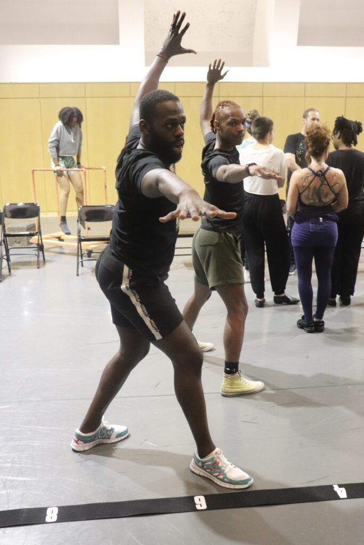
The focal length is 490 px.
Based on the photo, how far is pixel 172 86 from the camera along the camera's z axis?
384 inches

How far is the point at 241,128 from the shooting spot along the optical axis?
2469 mm

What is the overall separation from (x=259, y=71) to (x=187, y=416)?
938 centimetres

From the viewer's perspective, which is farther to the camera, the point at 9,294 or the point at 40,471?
the point at 9,294

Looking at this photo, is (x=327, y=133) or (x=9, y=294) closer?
(x=327, y=133)

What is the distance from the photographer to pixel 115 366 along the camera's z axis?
213cm

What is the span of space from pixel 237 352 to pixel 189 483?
2.89 feet

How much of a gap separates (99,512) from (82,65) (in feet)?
30.8

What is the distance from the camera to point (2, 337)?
3.63 metres

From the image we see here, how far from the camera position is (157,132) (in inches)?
66.4

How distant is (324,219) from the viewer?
3.50 m

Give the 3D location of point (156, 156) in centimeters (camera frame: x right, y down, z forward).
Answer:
(-9, -40, 166)

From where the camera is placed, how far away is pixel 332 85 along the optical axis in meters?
10.0

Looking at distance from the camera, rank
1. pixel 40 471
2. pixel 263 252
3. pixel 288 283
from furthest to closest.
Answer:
1. pixel 288 283
2. pixel 263 252
3. pixel 40 471

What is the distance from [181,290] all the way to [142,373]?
1906mm

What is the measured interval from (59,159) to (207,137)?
477 cm

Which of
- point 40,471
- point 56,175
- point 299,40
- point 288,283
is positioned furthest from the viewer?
point 299,40

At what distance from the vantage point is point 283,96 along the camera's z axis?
9969 mm

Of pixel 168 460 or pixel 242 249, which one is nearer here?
pixel 168 460

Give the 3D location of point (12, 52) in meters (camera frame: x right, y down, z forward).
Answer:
(-3.27, -4.24, 9.45)

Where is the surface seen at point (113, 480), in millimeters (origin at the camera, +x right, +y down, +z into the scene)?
(-281, 860, 2016)

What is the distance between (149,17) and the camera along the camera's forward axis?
9.48m

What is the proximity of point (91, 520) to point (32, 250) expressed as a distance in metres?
5.55
